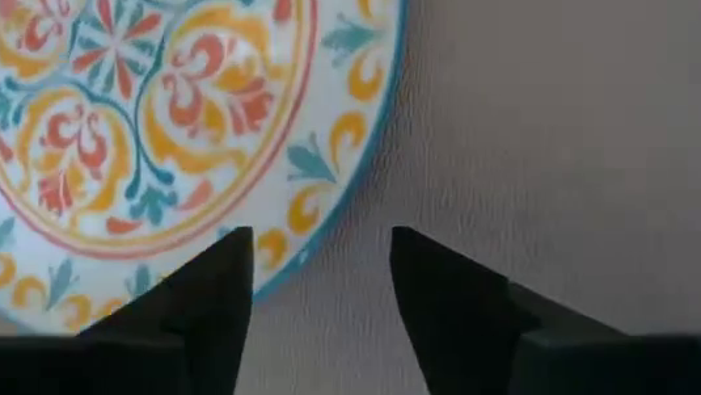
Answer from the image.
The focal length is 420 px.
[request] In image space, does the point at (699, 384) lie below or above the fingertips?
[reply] below
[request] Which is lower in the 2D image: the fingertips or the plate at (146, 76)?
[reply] the fingertips
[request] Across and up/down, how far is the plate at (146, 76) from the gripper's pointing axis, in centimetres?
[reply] 6.0 left, then 3.6 up
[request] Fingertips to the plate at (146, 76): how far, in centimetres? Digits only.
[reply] 8.7
